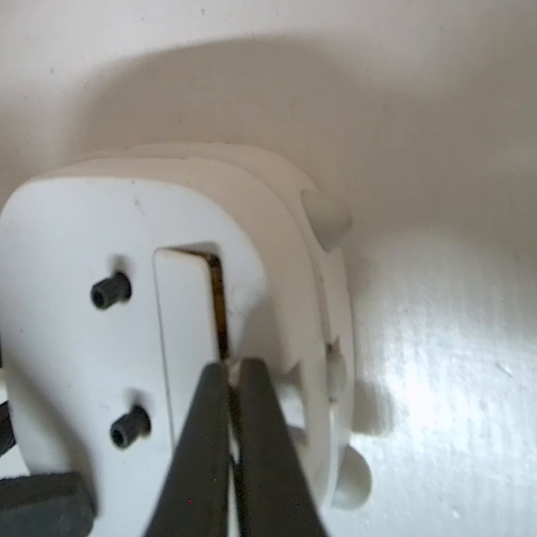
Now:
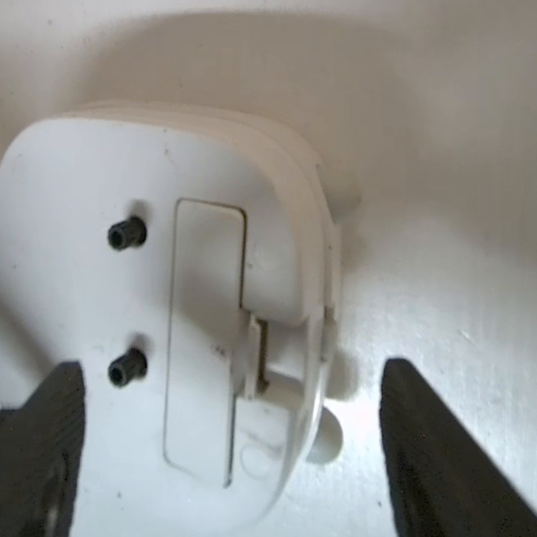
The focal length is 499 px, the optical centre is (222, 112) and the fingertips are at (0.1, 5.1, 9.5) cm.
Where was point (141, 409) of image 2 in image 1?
[152, 467]
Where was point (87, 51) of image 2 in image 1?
[88, 95]
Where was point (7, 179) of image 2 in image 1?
[3, 243]
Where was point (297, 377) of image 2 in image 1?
[299, 424]
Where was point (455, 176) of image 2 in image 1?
[468, 190]
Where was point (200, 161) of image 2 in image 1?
[170, 209]
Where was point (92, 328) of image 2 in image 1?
[95, 386]
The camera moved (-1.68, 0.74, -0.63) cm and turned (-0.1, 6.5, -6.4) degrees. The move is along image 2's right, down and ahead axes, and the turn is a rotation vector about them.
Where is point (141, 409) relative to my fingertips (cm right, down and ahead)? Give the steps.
Same point in image 1: (152, 467)
Lens distortion: small
Corrected for the turn = (152, 467) rotated by (0.1, -6.5, 6.4) degrees = (53, 462)
Parallax in x = 53 - 141 = -88 px
Pixels from centre = 53 - 222 = -169 px
Depth = (focal length * move right - pixels from centre * move ahead) / parallax = (499 * (-1.68) - (-169) * (-0.63)) / (-88) = (-838.32 - 106.47) / (-88) = -944.79 / (-88) = 10.7 cm
Right of the camera ≈ -1.7 cm
Down from the camera ≈ 6.0 cm
Offset = (right, down, depth) - fingertips = (-1.7, 6.0, 10.7) - (0.1, 5.1, 9.5) = (-1.8, 0.9, 1.2) cm
Between the fingers? maybe
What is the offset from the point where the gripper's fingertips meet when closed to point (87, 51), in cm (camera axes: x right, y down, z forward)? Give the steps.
Same point in image 1: (88, 95)
Lens distortion: small
Corrected for the turn = (88, 95) rotated by (0.1, -6.5, 6.4) degrees = (28, 75)
Parallax in x = 28 - 87 = -59 px
Pixels from centre = 28 - 222 = -194 px
Depth = (focal length * move right - pixels from centre * move ahead) / parallax = (499 * (-1.68) - (-194) * (-0.63)) / (-59) = (-838.32 - 122.22) / (-59) = -960.54 / (-59) = 16.3 cm
Right of the camera ≈ -4.4 cm
Down from the camera ≈ -1.8 cm
Offset = (right, down, depth) - fingertips = (-4.4, -1.8, 16.3) - (0.1, 5.1, 9.5) = (-4.5, -6.9, 6.8) cm
Between the fingers? no
